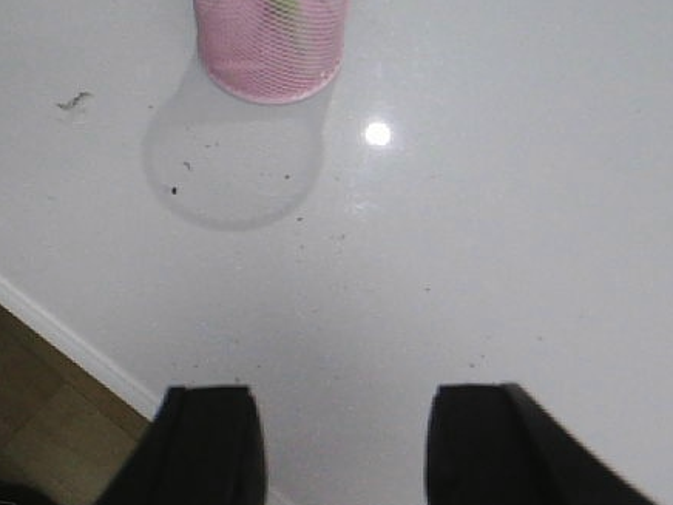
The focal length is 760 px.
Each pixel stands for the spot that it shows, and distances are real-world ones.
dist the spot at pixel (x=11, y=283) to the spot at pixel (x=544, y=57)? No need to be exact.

~309 mm

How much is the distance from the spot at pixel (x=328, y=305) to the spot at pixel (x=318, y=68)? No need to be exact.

~125 mm

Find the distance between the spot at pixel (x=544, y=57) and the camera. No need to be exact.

~436 mm

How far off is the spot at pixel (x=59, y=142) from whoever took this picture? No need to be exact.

~389 mm

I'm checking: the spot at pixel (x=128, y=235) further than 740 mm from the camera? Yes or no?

No

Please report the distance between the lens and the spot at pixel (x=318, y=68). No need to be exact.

~396 mm

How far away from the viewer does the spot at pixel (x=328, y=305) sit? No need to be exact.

~367 mm

